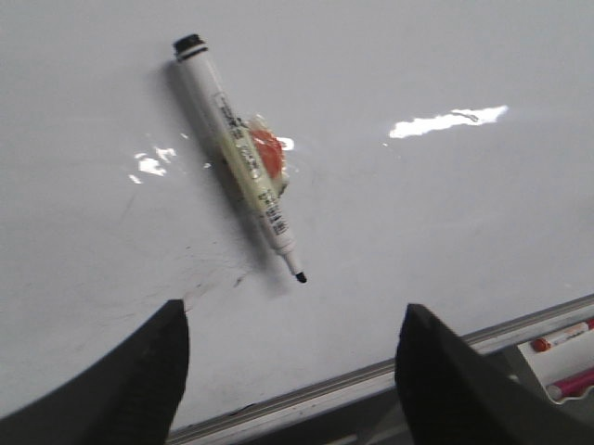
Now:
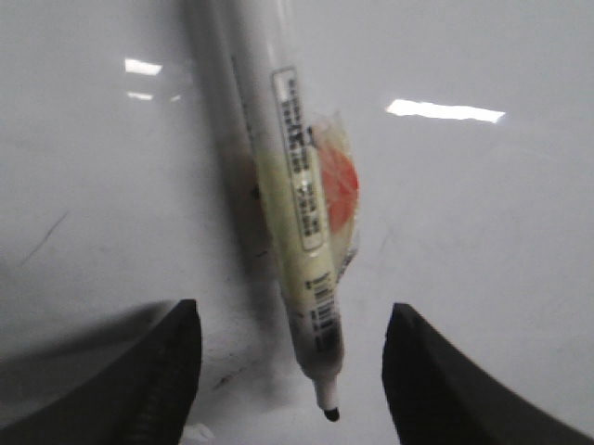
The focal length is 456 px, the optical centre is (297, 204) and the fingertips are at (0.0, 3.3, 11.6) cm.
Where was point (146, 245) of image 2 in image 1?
[177, 204]
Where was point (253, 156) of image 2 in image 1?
[216, 139]
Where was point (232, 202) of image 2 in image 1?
[217, 173]
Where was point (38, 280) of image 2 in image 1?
[129, 231]
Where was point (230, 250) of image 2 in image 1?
[222, 200]
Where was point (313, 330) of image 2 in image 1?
[270, 223]
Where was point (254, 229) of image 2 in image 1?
[232, 185]
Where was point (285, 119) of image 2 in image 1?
[224, 115]
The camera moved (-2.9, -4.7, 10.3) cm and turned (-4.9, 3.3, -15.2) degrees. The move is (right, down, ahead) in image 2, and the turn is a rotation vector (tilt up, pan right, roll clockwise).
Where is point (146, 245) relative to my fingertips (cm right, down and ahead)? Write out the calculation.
In image 1: (177, 204)
Lens distortion: small
Without the rotation = (177, 204) rotated by (4.9, -3.3, 15.2) degrees = (157, 129)
Shift in y = 129 − 245 = -116 px
Pixels from centre = 129 − 204 = -75 px
Depth = (focal length × move down − pixels from centre × move ahead) ÷ shift = (456 × (-4.7) − (-75) × 10.3) ÷ (-116) = (-2143.2 − (-772.5)) ÷ (-116) = -1370.7 ÷ (-116) = 11.8 cm
Right of the camera = (x − centre x) × depth ÷ focal length = (146 − 297) × 11.8 ÷ 456 = -3.9 cm
Down from the camera = (y − centre y) × depth ÷ focal length = (245 − 204) × 11.8 ÷ 456 = 1.1 cm
From the fingertips = (right, down, depth) − fingertips = (-3.9, 1.1, 11.8) − (0.0, 3.3, 11.6) = (-3.9, -2.2, 0.2) cm
Between the fingers? no
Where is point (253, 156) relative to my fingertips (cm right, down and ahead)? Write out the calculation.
In image 1: (216, 139)
Lens distortion: small
Without the rotation = (216, 139) rotated by (4.9, -3.3, 15.2) degrees = (213, 75)
Shift in y = 75 − 156 = -81 px
Pixels from centre = 75 − 204 = -129 px
Depth = (focal length × move down − pixels from centre × move ahead) ÷ shift = (456 × (-4.7) − (-129) × 10.3) ÷ (-81) = (-2143.2 − (-1328.7)) ÷ (-81) = -814.5 ÷ (-81) = 10.1 cm
Right of the camera = (x − centre x) × depth ÷ focal length = (253 − 297) × 10.1 ÷ 456 = -1.0 cm
Down from the camera = (y − centre y) × depth ÷ focal length = (156 − 204) × 10.1 ÷ 456 = -1.1 cm
From the fingertips = (right, down, depth) − fingertips = (-1.0, -1.1, 10.1) − (0.0, 3.3, 11.6) = (-1.0, -4.4, -1.5) cm
Between the fingers? no
